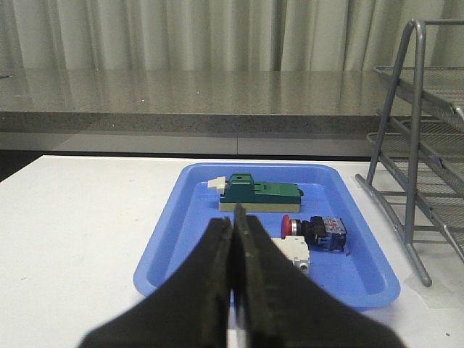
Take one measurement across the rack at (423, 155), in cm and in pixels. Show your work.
Actual span ≈ 27.6 cm
Edge pixels: (409, 21), (409, 257)
Span in pixels = 257 − 21 = 236 px
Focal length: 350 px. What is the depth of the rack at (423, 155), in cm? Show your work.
Distance from the camera = focal length × actual span / span in pixels = 350 × 27.6 / 236 = 40.9 cm
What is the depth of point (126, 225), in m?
0.500
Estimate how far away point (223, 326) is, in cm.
7.9
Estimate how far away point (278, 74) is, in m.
1.137
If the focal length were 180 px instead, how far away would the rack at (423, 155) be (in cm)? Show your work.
Distance from the camera = focal length × actual span / span in pixels = 180 × 27.6 / 236 = 21.1 cm
